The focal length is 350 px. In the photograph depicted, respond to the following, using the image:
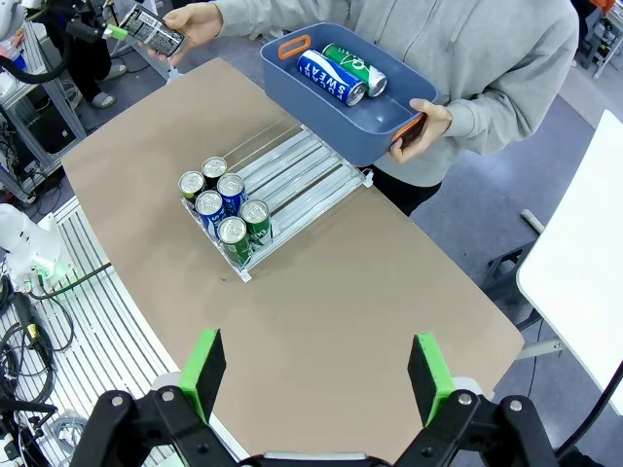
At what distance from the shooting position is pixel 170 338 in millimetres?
661

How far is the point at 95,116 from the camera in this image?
6.429 feet

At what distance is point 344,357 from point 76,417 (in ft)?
2.31

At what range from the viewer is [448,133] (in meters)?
0.56

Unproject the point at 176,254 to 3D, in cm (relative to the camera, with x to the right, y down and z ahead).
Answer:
(-29.5, 2.5, 73.1)

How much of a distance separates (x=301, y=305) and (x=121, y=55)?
2.68m

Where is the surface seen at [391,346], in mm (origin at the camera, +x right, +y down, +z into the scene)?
(163, 210, 674)

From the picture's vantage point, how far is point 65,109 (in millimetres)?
1460

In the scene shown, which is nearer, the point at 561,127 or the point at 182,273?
the point at 182,273

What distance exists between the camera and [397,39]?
1.896ft

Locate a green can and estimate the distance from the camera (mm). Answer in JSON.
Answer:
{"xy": [356, 66], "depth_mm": 583}

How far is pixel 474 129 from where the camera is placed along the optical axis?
54.9 centimetres

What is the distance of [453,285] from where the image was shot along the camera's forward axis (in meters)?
0.73

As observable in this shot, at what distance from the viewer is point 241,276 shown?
0.71 meters

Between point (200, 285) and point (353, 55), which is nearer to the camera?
point (353, 55)

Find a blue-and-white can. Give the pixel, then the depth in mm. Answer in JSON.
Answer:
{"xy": [331, 78], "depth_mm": 573}

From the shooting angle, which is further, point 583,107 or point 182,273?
point 583,107

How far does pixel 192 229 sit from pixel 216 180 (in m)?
0.14

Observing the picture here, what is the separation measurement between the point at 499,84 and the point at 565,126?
2.54 metres
